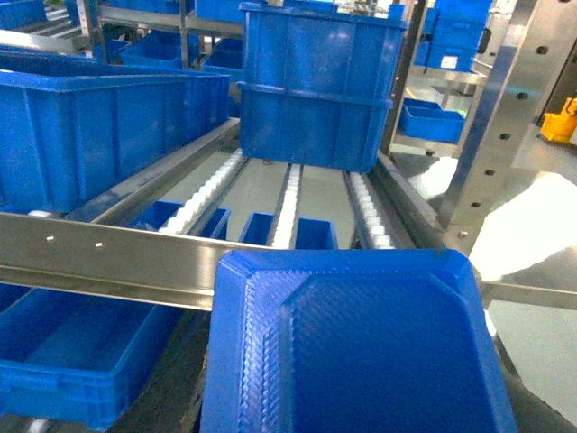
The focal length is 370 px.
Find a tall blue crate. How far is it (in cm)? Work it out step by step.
Location: (317, 86)
Edges: (241, 74), (389, 97)
Size in the image = √((389 - 241)² + (97 - 74)²) = 150 px
True size ≈ 32.5 cm
Distance = focal length · true size / size in the image = 370 · 32.5 / 150 = 80.2 cm
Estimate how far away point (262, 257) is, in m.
0.070
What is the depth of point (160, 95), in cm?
69.0
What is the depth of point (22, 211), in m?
0.474
